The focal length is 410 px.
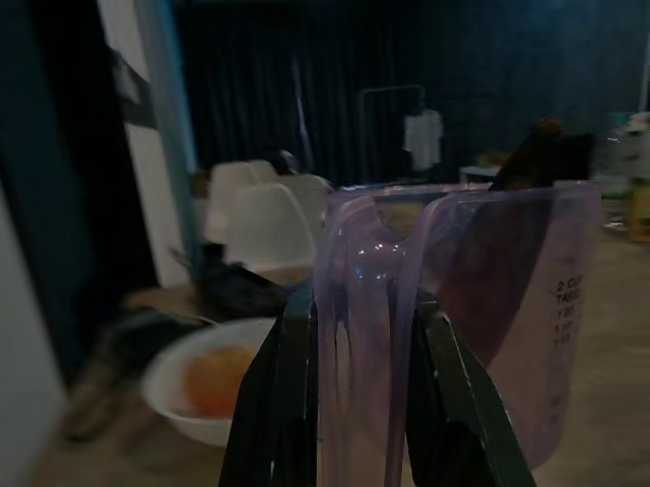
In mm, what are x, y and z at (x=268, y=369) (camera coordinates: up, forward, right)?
(-22, 72, -10)

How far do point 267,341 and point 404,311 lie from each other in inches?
1.13

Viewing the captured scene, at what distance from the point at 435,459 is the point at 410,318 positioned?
2.6 centimetres

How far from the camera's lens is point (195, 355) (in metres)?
0.371

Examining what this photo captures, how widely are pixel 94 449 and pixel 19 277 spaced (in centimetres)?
32.8

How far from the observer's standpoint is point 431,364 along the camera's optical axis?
72 mm

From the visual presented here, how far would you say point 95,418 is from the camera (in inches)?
14.69

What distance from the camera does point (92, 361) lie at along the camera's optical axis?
0.462 metres

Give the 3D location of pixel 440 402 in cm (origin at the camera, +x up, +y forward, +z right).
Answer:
(-2.6, 6.6, 1.9)

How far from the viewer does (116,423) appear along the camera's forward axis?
0.364m

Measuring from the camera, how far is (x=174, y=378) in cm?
34.5

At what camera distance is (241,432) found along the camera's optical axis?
0.214 ft

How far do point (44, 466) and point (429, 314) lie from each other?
0.386 metres

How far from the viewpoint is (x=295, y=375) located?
2.75 inches

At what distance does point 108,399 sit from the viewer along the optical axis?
0.398m

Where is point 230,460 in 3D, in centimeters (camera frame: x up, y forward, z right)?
(-3.4, 6.4, -1.5)
